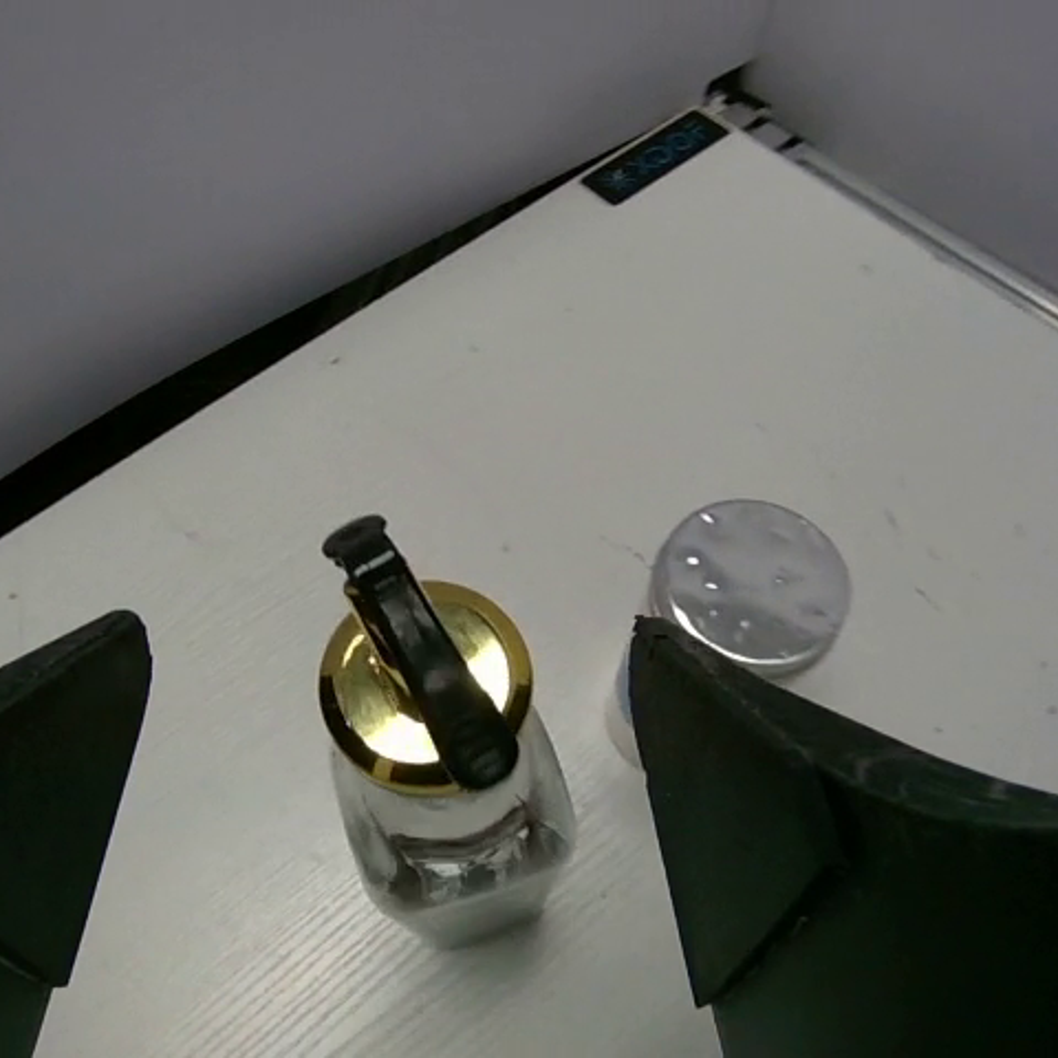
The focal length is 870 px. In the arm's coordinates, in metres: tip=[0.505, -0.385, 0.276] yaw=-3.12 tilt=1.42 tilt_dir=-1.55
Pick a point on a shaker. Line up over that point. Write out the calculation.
Shaker: at (463, 754)
Going straight down, the gripper lands at: (384, 634)
Offset right in the picture ≈ 0.013 m
Offset up in the picture ≈ -0.028 m
Picture right, in the arm's axes = (cos(yaw), sin(yaw)) = (cos(-3.12), sin(-3.12)) = (-1.000, -0.022)
Picture up, in the arm's axes = (-sin(yaw), cos(yaw)) = (0.022, -1.000)
Move = offset right × picture right + offset up × picture up = 0.013 × (-1.000, -0.022) + (-0.028) × (0.022, -1.000) = (-0.014, 0.028) m
Target = tip + move = (0.505, -0.385) + (-0.014, 0.028) = (0.491, -0.357) m
Distance to move = √((-0.014)² + 0.028²) = 0.031 m
Lined up to begin with (within 0.02 m)? 0.031 ≥ 0.02, so no
